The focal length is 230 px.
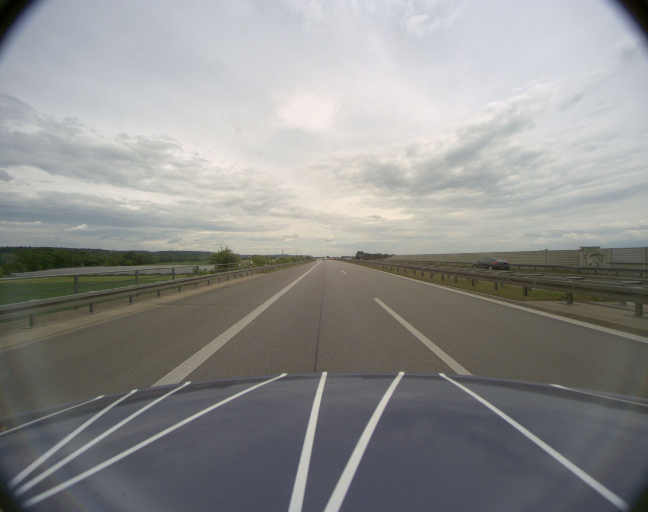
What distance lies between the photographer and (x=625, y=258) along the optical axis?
17.3 metres

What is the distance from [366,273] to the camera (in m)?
20.5

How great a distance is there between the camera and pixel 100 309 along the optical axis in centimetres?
762

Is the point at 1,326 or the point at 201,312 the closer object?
the point at 1,326

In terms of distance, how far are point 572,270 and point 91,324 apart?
1307 inches

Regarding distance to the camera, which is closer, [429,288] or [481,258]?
[429,288]

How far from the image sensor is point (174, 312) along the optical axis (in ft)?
24.5

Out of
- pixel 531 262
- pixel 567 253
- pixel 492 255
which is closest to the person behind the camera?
pixel 567 253

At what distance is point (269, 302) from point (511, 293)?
30.1 feet

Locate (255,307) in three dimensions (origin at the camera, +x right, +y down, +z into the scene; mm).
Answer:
(-2364, 1670, 7738)

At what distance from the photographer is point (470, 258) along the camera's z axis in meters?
37.1

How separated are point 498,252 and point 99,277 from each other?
38905mm

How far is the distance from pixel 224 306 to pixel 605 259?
2851cm

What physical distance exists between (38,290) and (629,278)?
30.3 m

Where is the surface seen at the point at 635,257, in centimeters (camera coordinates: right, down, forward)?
(2274, -10, 1666)

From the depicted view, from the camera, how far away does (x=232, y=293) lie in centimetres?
1141

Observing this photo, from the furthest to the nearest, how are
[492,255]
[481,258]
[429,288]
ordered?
[481,258] > [492,255] > [429,288]

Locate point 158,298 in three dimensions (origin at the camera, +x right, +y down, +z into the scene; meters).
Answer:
(-6.80, 1.64, 9.30)

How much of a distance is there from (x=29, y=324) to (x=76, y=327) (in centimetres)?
146

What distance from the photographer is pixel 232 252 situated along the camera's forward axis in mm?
25016

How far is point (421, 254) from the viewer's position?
184 feet

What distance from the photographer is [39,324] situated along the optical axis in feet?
19.8

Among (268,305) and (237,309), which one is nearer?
(237,309)
